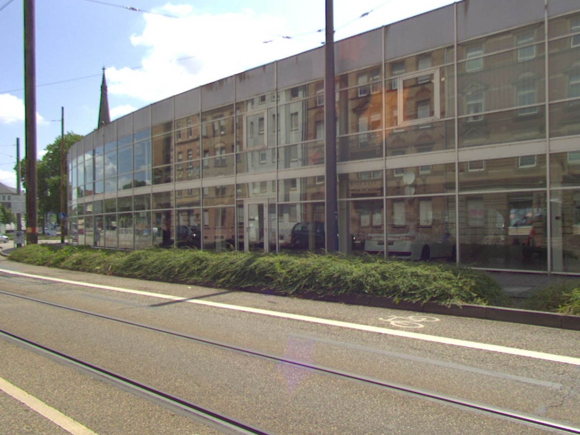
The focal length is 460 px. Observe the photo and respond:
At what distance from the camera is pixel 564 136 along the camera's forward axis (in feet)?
35.3

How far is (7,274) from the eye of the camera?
14836mm

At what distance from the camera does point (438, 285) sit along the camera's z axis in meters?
7.76

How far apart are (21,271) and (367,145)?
41.1ft

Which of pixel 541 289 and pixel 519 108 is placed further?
pixel 519 108

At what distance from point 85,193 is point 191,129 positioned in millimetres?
13515

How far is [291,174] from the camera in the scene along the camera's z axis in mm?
16110

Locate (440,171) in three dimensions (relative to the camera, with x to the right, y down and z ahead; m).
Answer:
(4.46, -1.33, 13.78)

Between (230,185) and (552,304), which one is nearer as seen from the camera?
(552,304)

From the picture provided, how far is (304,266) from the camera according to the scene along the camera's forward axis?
9.76 metres

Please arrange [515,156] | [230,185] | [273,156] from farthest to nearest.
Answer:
[230,185] > [273,156] > [515,156]

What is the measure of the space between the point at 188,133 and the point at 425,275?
16.6 metres

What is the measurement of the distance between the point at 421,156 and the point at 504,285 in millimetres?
5793

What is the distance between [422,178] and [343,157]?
8.20 feet

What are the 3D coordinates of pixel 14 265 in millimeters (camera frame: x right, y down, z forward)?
(-11324, 1944, 18929)

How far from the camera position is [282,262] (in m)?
10.3

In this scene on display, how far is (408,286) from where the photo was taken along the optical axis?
7989 millimetres

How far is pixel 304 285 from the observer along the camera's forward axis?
30.7ft

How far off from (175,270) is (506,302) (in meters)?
8.04

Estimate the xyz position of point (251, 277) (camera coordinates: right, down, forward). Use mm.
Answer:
(-860, 1322, 10454)

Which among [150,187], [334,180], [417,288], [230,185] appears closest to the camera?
[417,288]

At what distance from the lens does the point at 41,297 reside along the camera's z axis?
31.2ft

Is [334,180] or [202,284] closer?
[202,284]
